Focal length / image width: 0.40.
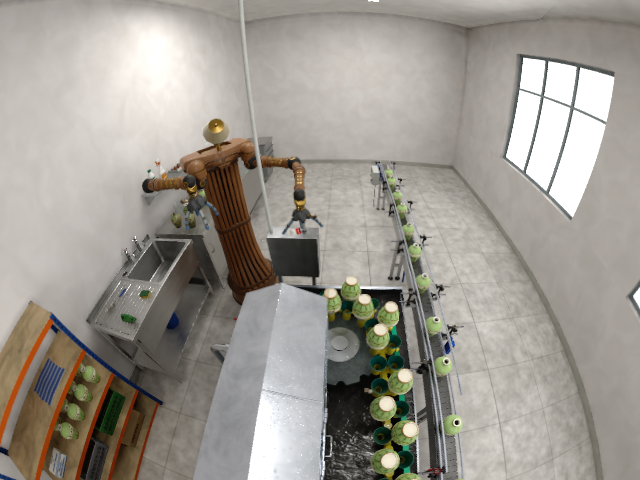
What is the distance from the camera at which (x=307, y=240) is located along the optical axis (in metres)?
1.718

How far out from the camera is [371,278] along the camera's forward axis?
3048mm

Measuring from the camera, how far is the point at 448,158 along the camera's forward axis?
217.81 inches

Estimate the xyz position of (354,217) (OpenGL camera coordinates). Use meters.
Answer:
(0.562, 0.367, -4.088)

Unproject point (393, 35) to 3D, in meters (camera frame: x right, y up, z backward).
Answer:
(1.526, 4.247, -3.895)

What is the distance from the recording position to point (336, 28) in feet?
12.889

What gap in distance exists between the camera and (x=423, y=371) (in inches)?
55.30

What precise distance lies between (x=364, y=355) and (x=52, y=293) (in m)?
2.330

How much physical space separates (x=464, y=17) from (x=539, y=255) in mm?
4296

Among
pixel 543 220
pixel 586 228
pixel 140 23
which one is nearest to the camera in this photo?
pixel 140 23

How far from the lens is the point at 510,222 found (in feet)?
10.978

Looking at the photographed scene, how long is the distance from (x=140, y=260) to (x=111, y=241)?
393mm

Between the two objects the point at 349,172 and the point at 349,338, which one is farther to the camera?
the point at 349,172

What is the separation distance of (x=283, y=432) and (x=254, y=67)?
6.058m

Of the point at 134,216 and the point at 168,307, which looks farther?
the point at 134,216

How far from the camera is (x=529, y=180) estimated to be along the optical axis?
2836 millimetres

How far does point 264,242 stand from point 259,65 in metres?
3.992

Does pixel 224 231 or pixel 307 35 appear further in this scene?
pixel 307 35

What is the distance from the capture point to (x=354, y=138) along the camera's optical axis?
551.6cm

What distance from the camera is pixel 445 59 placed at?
4039 millimetres

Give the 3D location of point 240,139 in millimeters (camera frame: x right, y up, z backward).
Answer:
(-706, 893, -2053)

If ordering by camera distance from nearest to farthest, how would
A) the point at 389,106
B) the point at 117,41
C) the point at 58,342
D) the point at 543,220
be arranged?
the point at 58,342 → the point at 117,41 → the point at 543,220 → the point at 389,106

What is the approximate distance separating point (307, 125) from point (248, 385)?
5.600 m
